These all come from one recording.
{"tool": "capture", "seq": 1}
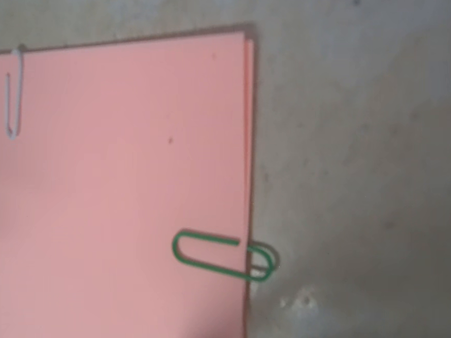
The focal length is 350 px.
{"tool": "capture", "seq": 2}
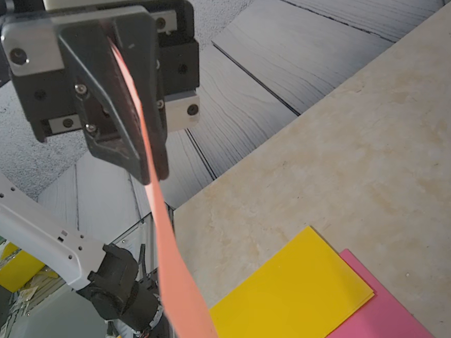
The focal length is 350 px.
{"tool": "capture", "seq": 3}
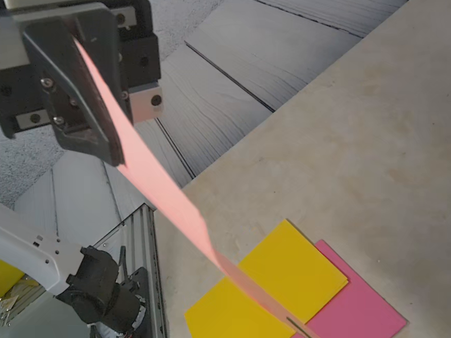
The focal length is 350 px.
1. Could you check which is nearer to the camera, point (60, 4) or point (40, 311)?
point (60, 4)
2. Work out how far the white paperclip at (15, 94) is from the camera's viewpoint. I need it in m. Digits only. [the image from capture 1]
0.105
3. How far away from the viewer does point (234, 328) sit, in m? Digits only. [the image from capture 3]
0.443
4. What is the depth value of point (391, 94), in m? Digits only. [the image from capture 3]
0.562
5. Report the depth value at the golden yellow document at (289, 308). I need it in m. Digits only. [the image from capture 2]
0.435
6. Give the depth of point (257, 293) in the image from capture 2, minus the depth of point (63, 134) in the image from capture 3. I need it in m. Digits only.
0.286
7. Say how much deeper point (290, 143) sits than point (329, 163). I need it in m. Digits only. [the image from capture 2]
0.101
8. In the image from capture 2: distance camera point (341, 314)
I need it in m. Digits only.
0.391
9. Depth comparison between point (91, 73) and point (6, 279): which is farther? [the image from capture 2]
point (6, 279)
